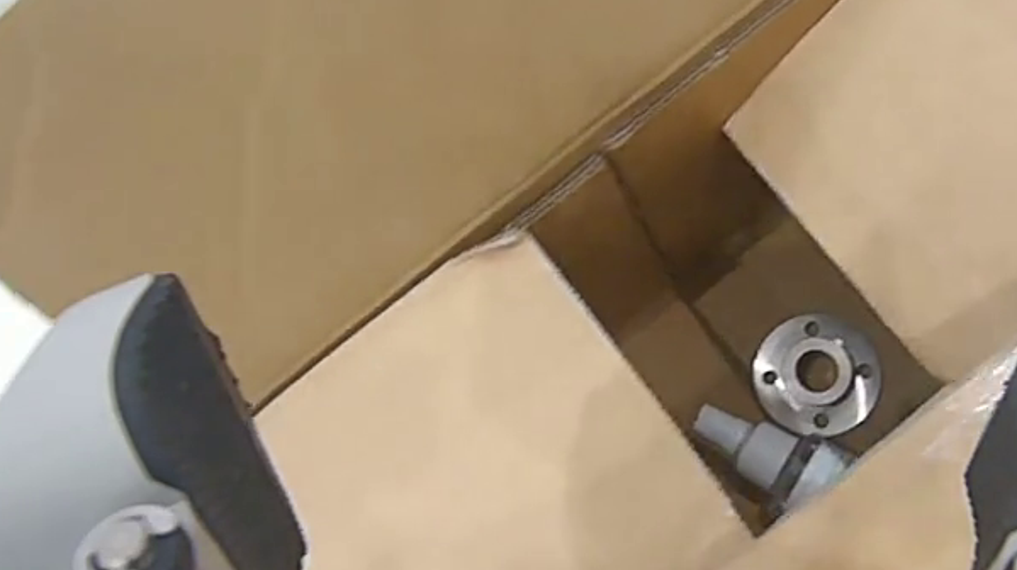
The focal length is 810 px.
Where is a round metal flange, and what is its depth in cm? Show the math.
Pixel: (817, 370)
Edge pixels: (752, 375), (880, 375)
Apparent size = 880 - 752 = 128 px
Physical size ≈ 5.8 cm
Depth = focal length * physical size / apparent size = 810 * 5.8 / 128 = 36.7 cm
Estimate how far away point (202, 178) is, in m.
0.219
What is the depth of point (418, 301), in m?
0.254
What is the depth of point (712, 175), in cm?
32.0
